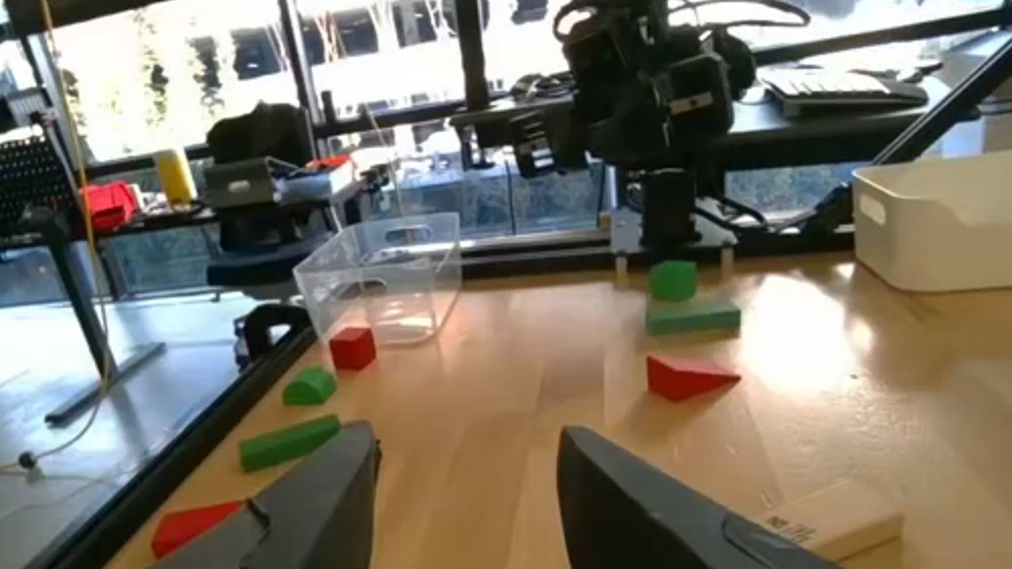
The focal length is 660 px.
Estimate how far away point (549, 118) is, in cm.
57.0
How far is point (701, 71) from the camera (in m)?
0.504
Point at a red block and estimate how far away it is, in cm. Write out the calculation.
Location: (679, 377)
Opposite edges: (649, 377), (730, 383)
Apparent size = √((730 − 649)² + (383 − 377)²) = 81 px
True size ≈ 5.6 cm
Distance from the camera = focal length × true size ÷ apparent size = 660 × 5.6 ÷ 81 = 45.6 cm
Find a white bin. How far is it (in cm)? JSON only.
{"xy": [950, 213], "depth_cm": 51.3}
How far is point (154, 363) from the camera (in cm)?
341.8
